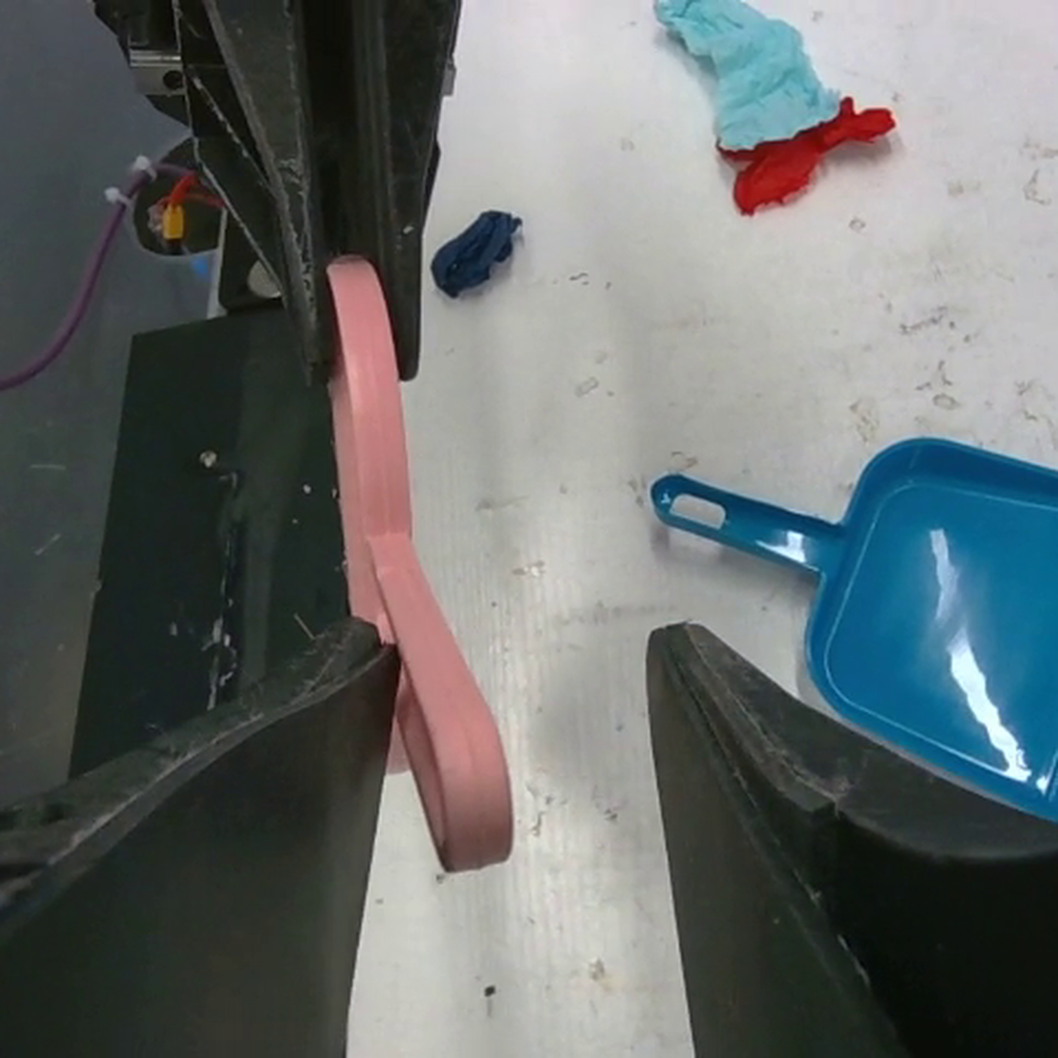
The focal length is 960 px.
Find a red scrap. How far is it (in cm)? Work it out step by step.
Position in the image: (779, 164)
Opposite edges: (735, 181), (893, 119)
Span in pixels = √((893 - 735)² + (181 - 119)²) = 170 px
Physical span ≈ 7.5 cm
Depth = focal length × physical span / span in pixels = 960 × 7.5 / 170 = 42.4 cm
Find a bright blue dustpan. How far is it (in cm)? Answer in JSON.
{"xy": [986, 563], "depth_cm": 36.5}
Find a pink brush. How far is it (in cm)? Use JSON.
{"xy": [448, 728], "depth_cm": 12.3}
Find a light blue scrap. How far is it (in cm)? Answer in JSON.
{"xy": [772, 98], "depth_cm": 46.4}
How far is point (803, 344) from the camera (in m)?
0.42
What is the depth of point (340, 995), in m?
0.12
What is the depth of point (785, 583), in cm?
38.3
